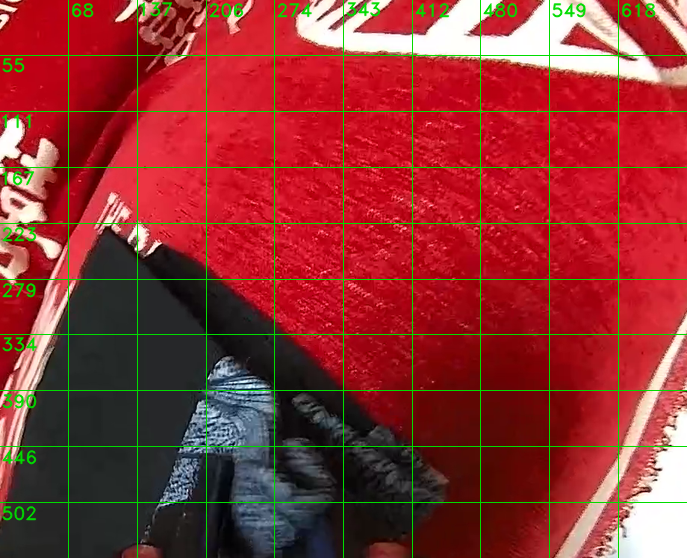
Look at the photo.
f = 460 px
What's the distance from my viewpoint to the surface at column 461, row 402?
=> 134 mm
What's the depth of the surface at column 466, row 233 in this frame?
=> 143 mm
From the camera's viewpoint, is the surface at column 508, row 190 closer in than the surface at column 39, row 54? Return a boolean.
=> true
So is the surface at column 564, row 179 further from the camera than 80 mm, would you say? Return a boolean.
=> true
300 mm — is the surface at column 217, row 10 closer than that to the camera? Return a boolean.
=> false
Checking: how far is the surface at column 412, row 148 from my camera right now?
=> 158 mm
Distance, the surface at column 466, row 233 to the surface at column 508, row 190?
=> 21 mm
